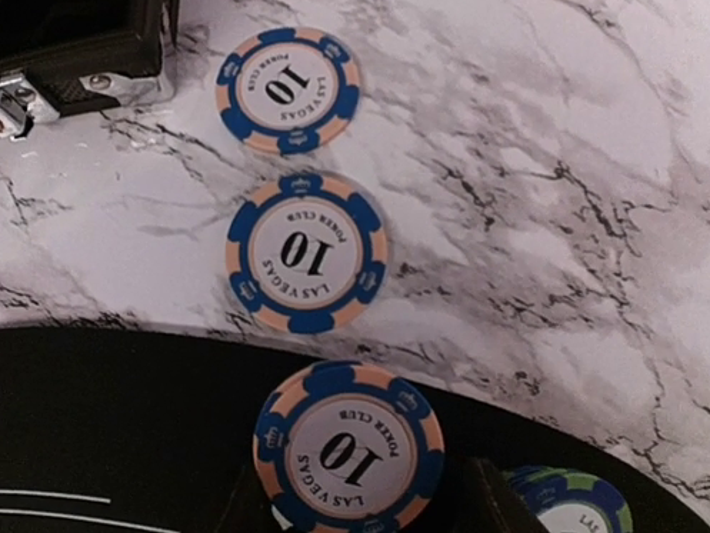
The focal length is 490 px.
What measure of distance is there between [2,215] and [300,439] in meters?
0.106

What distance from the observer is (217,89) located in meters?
0.128

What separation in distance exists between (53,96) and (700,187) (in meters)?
0.200

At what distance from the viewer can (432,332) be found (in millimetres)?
122

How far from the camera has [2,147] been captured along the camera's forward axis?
122 millimetres

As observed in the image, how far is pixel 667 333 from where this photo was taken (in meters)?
0.126

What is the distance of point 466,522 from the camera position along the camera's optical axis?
0.094m

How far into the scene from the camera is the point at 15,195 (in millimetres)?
120

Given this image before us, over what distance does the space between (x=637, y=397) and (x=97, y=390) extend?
0.479 feet

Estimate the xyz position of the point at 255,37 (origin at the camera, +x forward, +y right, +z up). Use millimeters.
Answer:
(132, -29, 67)

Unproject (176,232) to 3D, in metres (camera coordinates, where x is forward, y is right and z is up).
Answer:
(0.122, -0.046, 0.009)

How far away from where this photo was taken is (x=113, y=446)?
10.9cm

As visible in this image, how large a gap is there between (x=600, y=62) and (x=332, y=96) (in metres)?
0.092

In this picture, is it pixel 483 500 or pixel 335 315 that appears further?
pixel 335 315

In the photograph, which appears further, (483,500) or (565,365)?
(565,365)

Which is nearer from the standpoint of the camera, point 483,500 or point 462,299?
point 483,500

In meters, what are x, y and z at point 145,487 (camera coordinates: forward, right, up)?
(0.107, -0.052, -0.056)

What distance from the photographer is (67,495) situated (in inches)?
4.12

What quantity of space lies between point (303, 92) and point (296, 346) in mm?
68

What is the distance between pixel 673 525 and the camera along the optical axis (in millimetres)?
113

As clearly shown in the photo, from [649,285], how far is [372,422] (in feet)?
0.301
